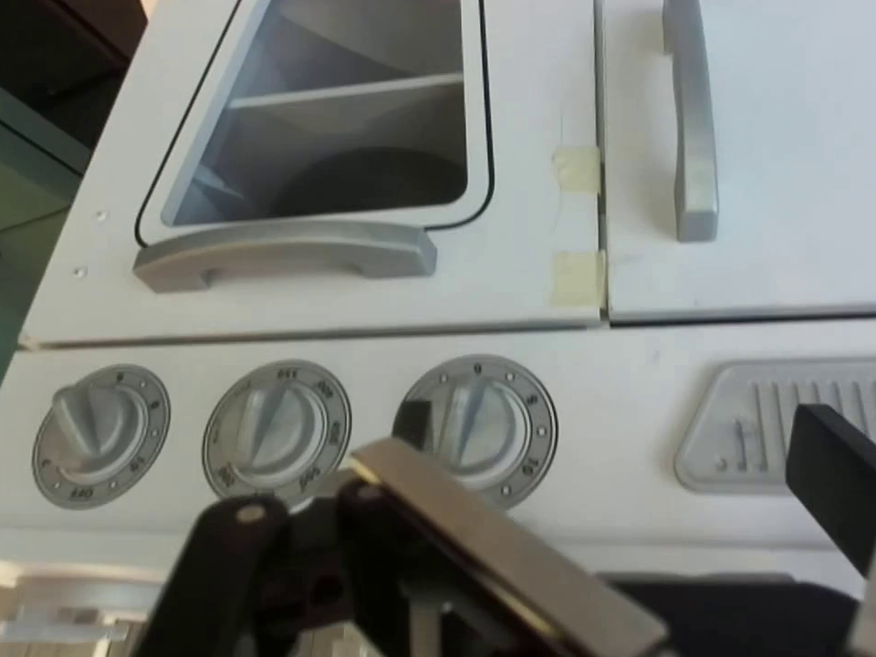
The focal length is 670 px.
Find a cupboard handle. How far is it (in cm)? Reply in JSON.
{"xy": [389, 249], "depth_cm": 24.1}
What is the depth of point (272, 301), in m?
0.26
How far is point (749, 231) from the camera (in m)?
0.23
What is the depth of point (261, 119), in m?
0.34
